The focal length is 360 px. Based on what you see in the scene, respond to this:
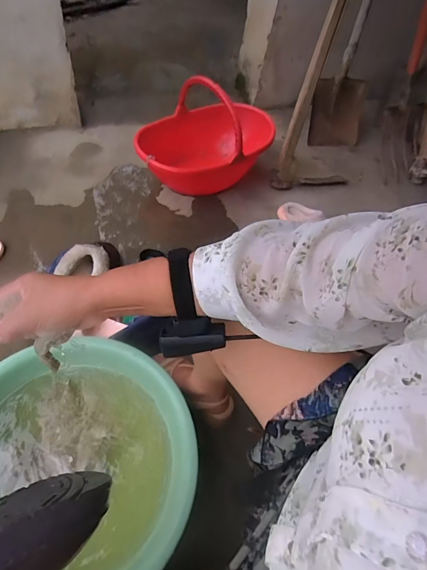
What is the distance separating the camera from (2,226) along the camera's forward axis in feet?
3.550

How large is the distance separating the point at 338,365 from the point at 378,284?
0.185 meters

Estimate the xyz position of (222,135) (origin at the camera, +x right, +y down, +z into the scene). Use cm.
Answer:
(2.6, -56.8, 135.0)

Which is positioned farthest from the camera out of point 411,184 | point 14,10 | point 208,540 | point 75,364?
point 411,184

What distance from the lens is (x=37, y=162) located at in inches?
50.00

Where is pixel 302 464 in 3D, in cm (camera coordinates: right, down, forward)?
(9.4, 19.5, 40.1)

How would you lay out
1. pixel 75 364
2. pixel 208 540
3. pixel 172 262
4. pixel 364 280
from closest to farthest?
pixel 364 280, pixel 172 262, pixel 208 540, pixel 75 364

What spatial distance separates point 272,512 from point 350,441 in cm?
19.5

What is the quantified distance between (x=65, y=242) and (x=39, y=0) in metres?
0.732

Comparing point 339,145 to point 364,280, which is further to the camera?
point 339,145

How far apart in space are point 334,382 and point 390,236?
21.2 cm

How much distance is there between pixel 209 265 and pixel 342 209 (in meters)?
1.274

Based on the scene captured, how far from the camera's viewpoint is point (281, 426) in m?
0.443

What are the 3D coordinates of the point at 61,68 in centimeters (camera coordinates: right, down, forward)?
(-55.4, -78.4, 122.4)

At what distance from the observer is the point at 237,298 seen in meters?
0.331

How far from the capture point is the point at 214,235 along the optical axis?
48.38 inches

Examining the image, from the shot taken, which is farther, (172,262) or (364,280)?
(172,262)

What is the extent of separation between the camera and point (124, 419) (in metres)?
0.715

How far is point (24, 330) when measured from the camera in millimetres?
343

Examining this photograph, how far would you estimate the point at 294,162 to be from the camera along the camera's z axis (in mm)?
1366

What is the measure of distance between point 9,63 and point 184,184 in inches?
29.02

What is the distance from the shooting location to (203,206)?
1279 millimetres

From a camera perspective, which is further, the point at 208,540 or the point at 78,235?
the point at 78,235
